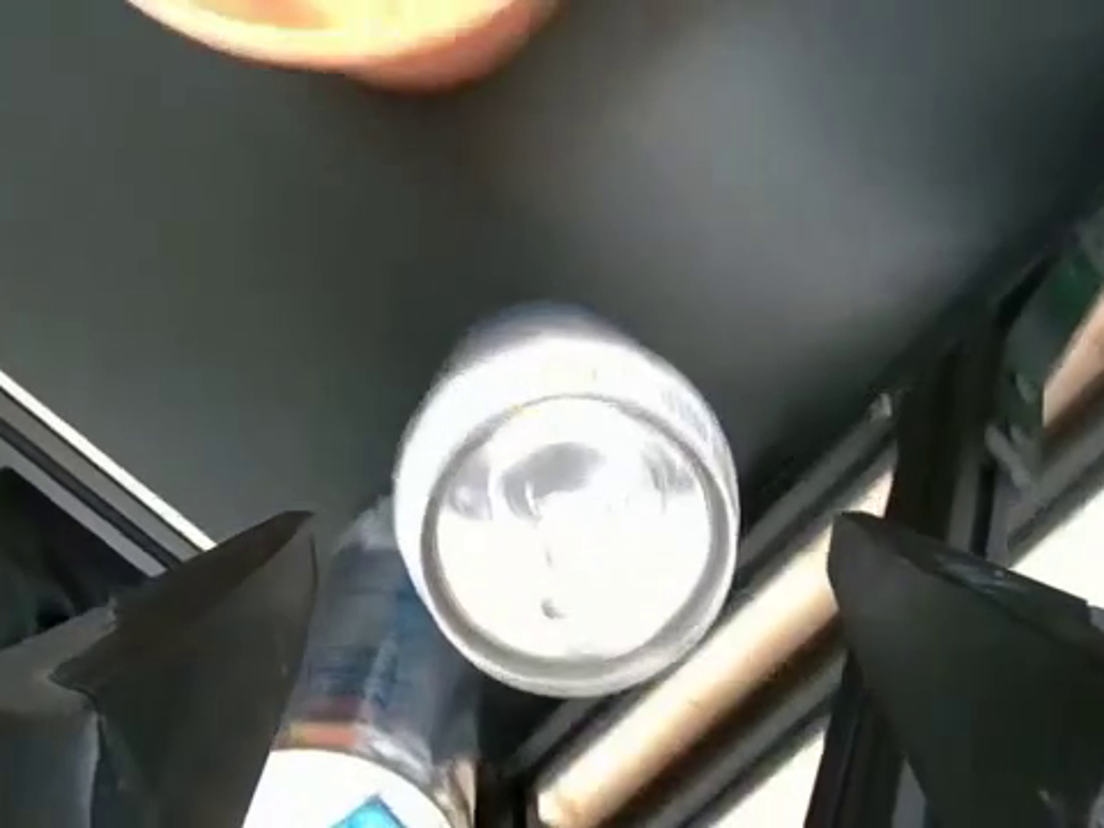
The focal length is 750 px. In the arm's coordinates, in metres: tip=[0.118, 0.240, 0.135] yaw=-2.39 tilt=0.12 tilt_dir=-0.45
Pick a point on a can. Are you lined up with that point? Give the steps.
Can: at (566, 537)
Going straight down, the gripper lands at: (568, 500)
Error right in the image ≈ 0.000 m
Error up in the image ≈ -0.006 m
Image right, in the arm's axes = (cos(yaw), sin(yaw)) = (cos(-2.39), sin(-2.39)) = (-0.731, -0.683)
Image up, in the arm's axes = (-sin(yaw), cos(yaw)) = (0.683, -0.731)
Move = error right * image right + error up * image up = 0.000 * (-0.731, -0.683) + (-0.006) * (0.683, -0.731) = (-0.004, 0.004) m
New position = tip + move = (0.118, 0.240) + (-0.004, 0.004) = (0.114, 0.244) m
Length of the move = sqrt((-0.004)^2 + 0.004^2) = 0.006 m
Lined up (within 0.02 m)? 0.006 < 0.02, so yes
